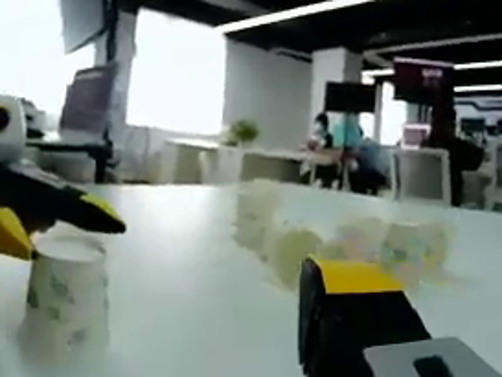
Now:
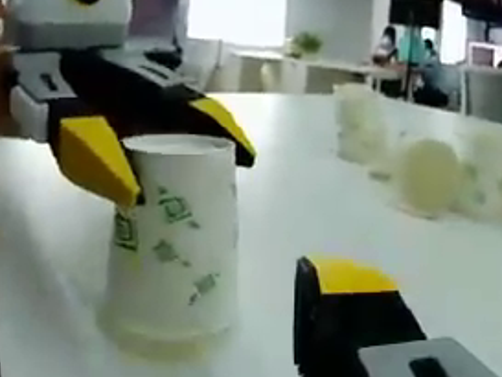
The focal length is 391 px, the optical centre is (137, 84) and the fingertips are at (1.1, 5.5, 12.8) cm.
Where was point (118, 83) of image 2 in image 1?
[22, 186]
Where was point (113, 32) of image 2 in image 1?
[14, 152]
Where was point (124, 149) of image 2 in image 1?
[28, 239]
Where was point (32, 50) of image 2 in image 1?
out of view
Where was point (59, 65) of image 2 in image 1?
out of view
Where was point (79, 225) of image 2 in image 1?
[4, 285]
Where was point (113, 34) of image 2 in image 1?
[14, 153]
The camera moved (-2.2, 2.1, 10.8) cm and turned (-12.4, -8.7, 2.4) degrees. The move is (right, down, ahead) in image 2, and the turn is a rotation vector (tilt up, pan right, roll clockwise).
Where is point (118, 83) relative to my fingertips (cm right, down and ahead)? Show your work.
Match in image 1: (22, 186)
Lens distortion: too large to triangulate
Estimated depth ≈ 23.9 cm
Right of the camera = (x - centre x) * depth / focal length = (118 - 137) * 23.9 / 391 = -1.2 cm
Down from the camera = (y - centre y) * depth / focal length = (83 - 84) * 23.9 / 391 = -0.1 cm
From the fingertips = (right, down, depth) - fingertips = (-1.2, -0.1, 23.9) - (1.1, 5.5, 12.8) = (-2.3, -5.6, 11.1) cm
Would the fingertips close on that exact spot? no
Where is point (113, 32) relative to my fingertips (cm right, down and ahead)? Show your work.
Match in image 1: (14, 152)
Lens distortion: too large to triangulate
Estimated depth ≈ 25.3 cm
Right of the camera = (x - centre x) * depth / focal length = (113 - 137) * 25.3 / 391 = -1.6 cm
Down from the camera = (y - centre y) * depth / focal length = (32 - 84) * 25.3 / 391 = -3.4 cm
From the fingertips = (right, down, depth) - fingertips = (-1.6, -3.4, 25.3) - (1.1, 5.5, 12.8) = (-2.7, -8.9, 12.5) cm
Would the fingertips close on that exact spot? no
